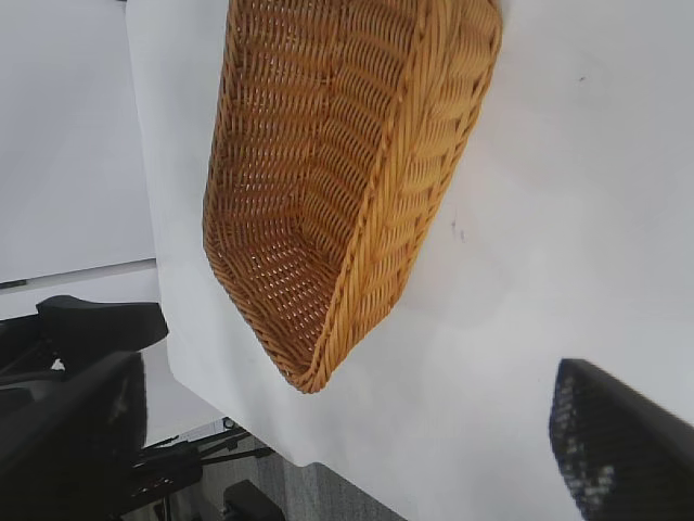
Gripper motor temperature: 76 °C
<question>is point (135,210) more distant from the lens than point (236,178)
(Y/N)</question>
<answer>Y.</answer>
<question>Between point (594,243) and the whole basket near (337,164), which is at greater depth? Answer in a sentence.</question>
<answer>The farther one is the whole basket near (337,164).</answer>
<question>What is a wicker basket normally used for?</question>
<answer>Holding or carrying things</answer>
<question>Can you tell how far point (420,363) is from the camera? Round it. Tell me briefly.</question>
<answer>Maybe 16 inches.</answer>
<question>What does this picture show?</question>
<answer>A brown woven basket sits on a white tabletop, with dark gripper fingers at the lower edges and black equipment off to the left.</answer>
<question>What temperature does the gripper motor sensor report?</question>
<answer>76 °C</answer>
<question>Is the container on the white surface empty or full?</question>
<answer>The part of it that can be seen is empty.</answer>
